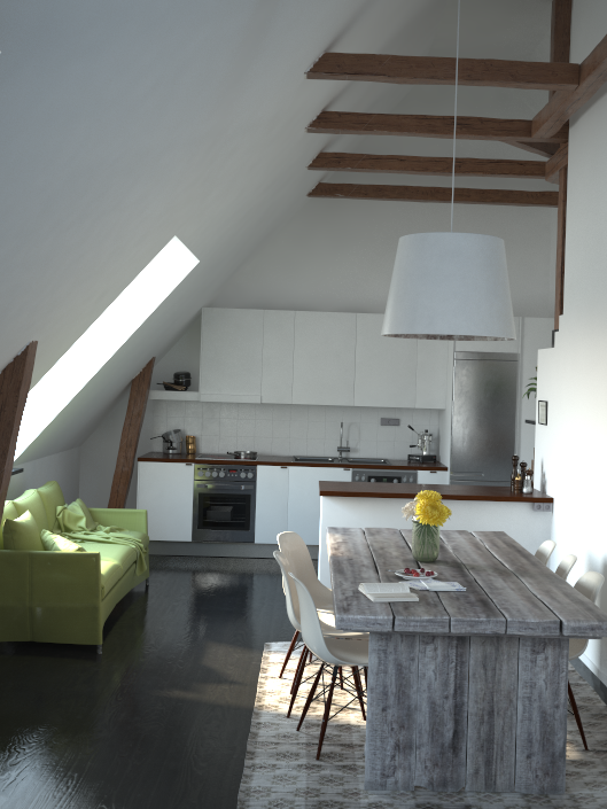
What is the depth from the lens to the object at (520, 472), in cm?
766.5
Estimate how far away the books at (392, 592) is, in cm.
443.1
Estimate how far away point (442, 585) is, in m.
4.640
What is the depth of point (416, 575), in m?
4.829
